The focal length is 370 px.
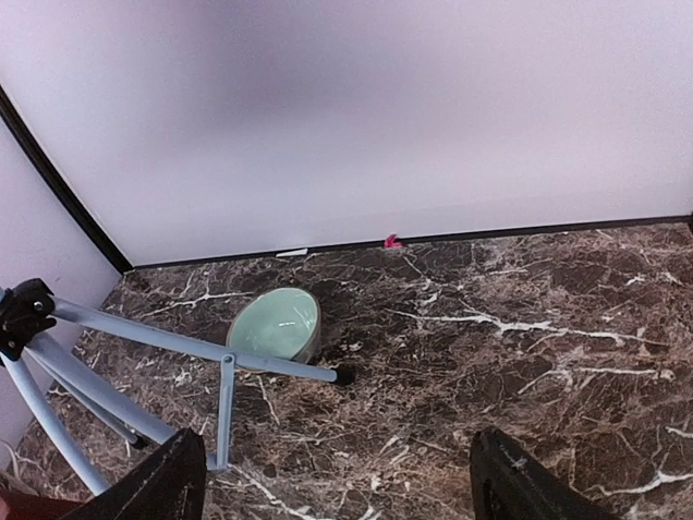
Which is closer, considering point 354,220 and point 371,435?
point 371,435

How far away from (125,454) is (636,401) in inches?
24.12

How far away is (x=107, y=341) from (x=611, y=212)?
2.933 feet

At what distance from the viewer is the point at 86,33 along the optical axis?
41.6 cm

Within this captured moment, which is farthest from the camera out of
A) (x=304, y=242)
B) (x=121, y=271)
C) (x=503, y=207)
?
(x=121, y=271)

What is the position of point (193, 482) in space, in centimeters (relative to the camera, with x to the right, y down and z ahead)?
(-4.1, 6.1, 8.4)

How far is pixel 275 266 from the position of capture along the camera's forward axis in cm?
59.8

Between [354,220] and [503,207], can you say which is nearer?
[503,207]

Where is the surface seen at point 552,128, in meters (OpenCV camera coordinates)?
(0.245, -0.156, 0.379)

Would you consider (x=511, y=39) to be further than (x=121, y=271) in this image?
No

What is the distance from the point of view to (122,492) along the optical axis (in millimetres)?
58

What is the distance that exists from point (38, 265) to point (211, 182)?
19.10 inches

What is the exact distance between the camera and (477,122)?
0.405 m

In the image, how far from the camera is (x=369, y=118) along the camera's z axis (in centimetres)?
43.8

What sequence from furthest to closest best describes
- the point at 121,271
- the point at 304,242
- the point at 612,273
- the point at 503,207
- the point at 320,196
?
1. the point at 121,271
2. the point at 304,242
3. the point at 320,196
4. the point at 503,207
5. the point at 612,273

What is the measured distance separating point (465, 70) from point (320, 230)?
32.9cm

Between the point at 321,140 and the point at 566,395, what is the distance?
0.414 meters

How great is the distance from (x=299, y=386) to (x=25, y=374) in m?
0.299

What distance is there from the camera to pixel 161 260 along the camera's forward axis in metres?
0.775

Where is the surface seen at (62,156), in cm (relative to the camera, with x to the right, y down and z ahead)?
(-61.3, -22.6, 62.7)

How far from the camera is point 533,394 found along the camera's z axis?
1.022 ft

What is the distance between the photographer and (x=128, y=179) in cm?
62.5

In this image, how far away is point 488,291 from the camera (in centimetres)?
41.8
